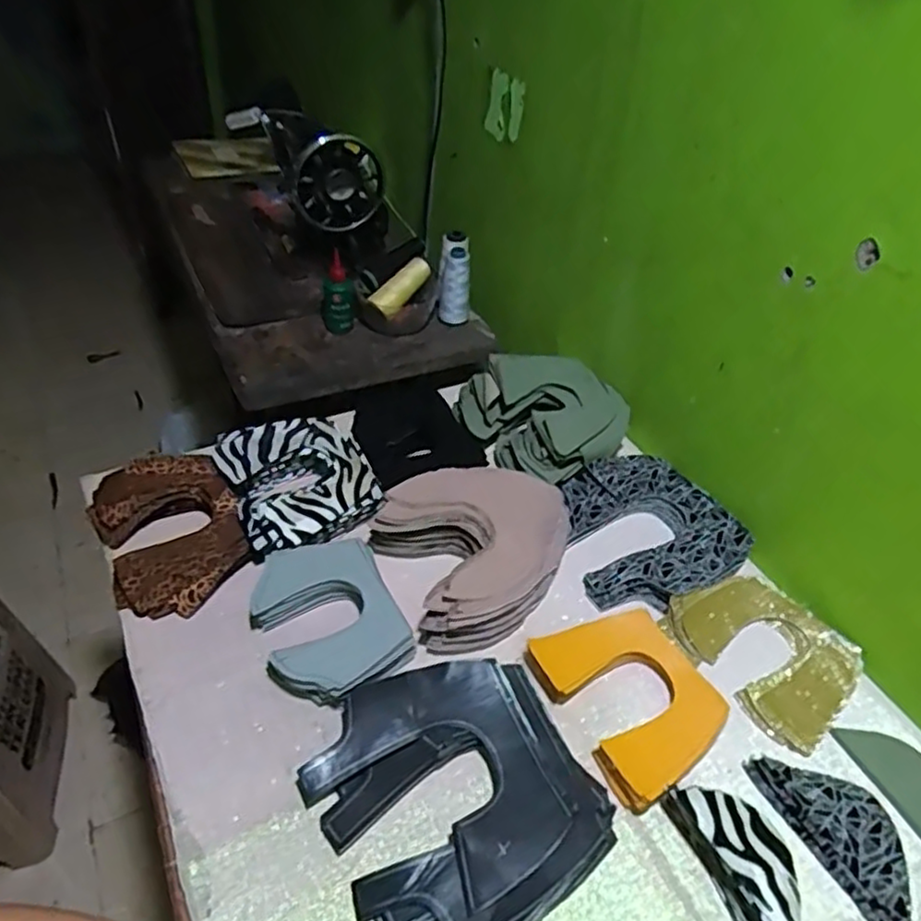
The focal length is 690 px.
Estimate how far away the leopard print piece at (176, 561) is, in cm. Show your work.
Edges: (155, 454), (155, 619)
Physical span: about 16.7 cm
Apparent span = 619 - 454 = 165 px
Distance = focal length * physical span / apparent span = 690 * 16.7 / 165 = 69.8 cm
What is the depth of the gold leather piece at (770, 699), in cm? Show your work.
Edges: (673, 597), (833, 720)
Physical span: about 19.1 cm
Apparent span = sqrt((833 - 673)^2 + (720 - 597)^2) = 202 px
Distance = focal length * physical span / apparent span = 690 * 19.1 / 202 = 65.2 cm
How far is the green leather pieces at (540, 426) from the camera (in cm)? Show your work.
Edges: (453, 410), (630, 410)
Physical span: about 21.4 cm
Apparent span = 630 - 453 = 177 px
Distance = focal length * physical span / apparent span = 690 * 21.4 / 177 = 83.4 cm
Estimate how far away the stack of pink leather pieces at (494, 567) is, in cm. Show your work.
Edges: (369, 540), (568, 540)
Physical span: about 20.1 cm
Apparent span = 568 - 369 = 199 px
Distance = focal length * physical span / apparent span = 690 * 20.1 / 199 = 69.7 cm
